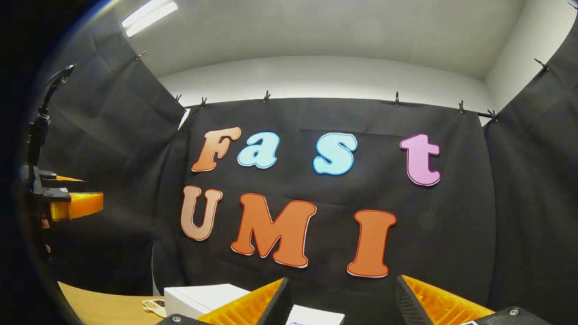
Depth estimate for the spot at pixel [277, 148], please. (in mm) Roughly is fine. Answer in JSON.
Answer:
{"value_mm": 1096}
Say which is nearer to the lens: the spot at pixel [479, 296] or the spot at pixel [484, 171]. Answer in JSON.
Answer:
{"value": "spot at pixel [479, 296]"}
Of the spot at pixel [168, 205] and the spot at pixel [294, 220], which sits deeper in the scene? Answer in JSON.
Answer:
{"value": "spot at pixel [168, 205]"}
Is the distance from the camera to the spot at pixel [279, 291] greater than the distance to the spot at pixel [226, 143]? Answer in JSON.
Answer:
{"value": false}
How far from the spot at pixel [484, 171] is the spot at pixel [226, 143]? (in mm) Roughly is fine. Answer in JSON.
Answer:
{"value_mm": 1375}
What is the Euclidean distance between the spot at pixel [294, 220] and the spot at pixel [168, 205]? (in mm) Roughly is fine. Answer in JSON.
Answer:
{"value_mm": 869}
